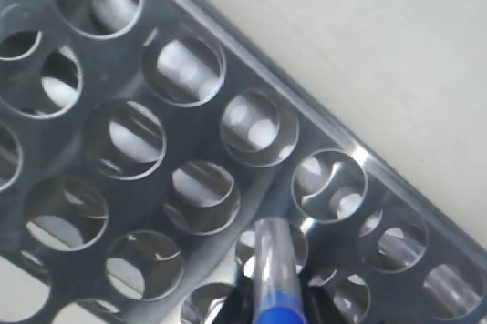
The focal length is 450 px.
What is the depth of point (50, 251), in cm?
12.6
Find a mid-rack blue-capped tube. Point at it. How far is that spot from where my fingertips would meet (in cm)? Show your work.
Where the fingertips would meet: at (278, 319), depth ≈ 12.0 cm
Mid-rack blue-capped tube: at (274, 272), depth ≈ 11.5 cm
Forward = object depth − fingertip depth = 11.5 − 12.0 = -0.5 cm
Right of the fingertips ≈ -0.1 cm
Down from the fingertips ≈ -1.3 cm
Straight-line distance = √(forward² + right² + down²) = √((-0.5)² + (-0.1)² + (-1.3)²) = 1.4 cm
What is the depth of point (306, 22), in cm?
20.1
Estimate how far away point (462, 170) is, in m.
0.225
